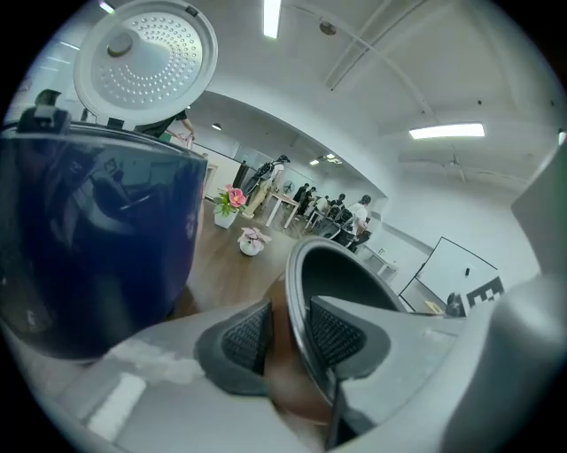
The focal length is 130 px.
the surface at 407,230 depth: 2397mm
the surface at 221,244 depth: 356mm
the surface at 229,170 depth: 2368mm
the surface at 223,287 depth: 239mm
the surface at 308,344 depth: 74mm
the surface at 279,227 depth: 3266mm
